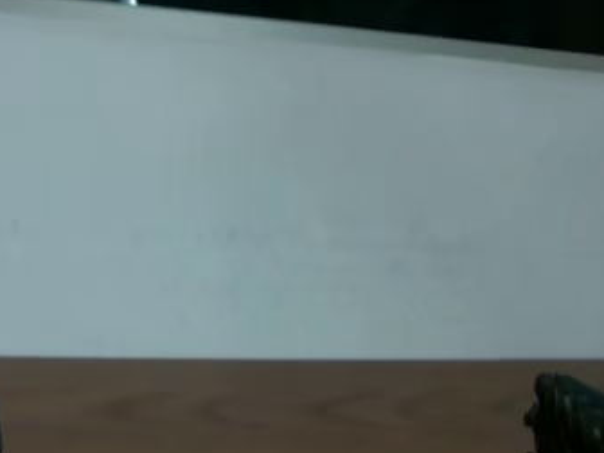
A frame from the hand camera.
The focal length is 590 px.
Prompt: What's the distance from my viewpoint to point [477, 110]?
Response: It's roughly 66.9 cm from the lens.

Prompt: Is point [484, 18] at a shallower depth than point [79, 49]? True or false?
Response: False

Prompt: camera to point [335, 247] distance pls
Response: I'd estimate 67.0 cm.

Prompt: How far away from the viewer does point [286, 347] sit?
Response: Approximately 68.7 cm.

Prompt: For this image, determine the depth of point [333, 83].
Response: Roughly 62.3 cm from the viewpoint.

